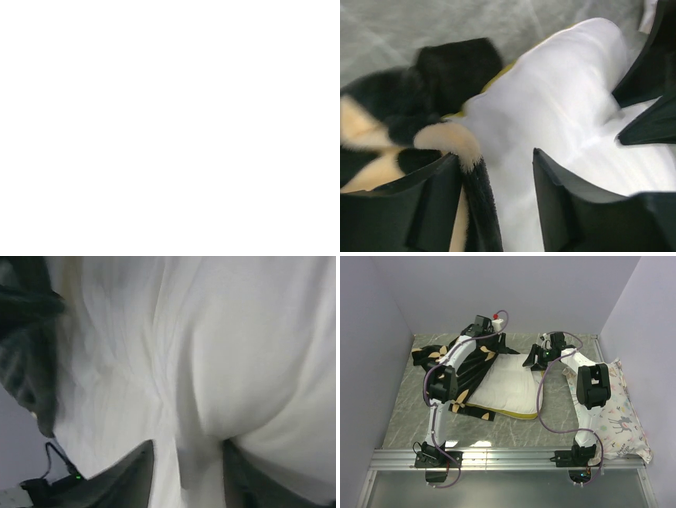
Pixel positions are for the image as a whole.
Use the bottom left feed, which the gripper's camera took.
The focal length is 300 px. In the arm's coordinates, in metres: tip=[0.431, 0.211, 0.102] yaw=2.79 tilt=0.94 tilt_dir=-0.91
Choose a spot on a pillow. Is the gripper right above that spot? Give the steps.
Pillow: at (254, 342)
Spot straight below the gripper: (208, 438)
Offset right in the image: about 0.021 m
Offset up in the image: about 0.051 m
Image right, in the arm's axes = (cos(yaw), sin(yaw)) = (cos(2.79), sin(2.79)) = (-0.939, 0.344)
Image up, in the arm's axes = (-sin(yaw), cos(yaw)) = (-0.344, -0.939)
Move = offset right * image right + offset up * image up = 0.021 * (-0.939, 0.344) + 0.051 * (-0.344, -0.939) = (-0.037, -0.041) m
Target = tip + move = (0.431, 0.211) + (-0.037, -0.041) = (0.394, 0.170) m
Length of the move = sqrt((-0.037)^2 + (-0.041)^2) = 0.055 m
Lined up (within 0.02 m)? 0.055 >= 0.02, so no
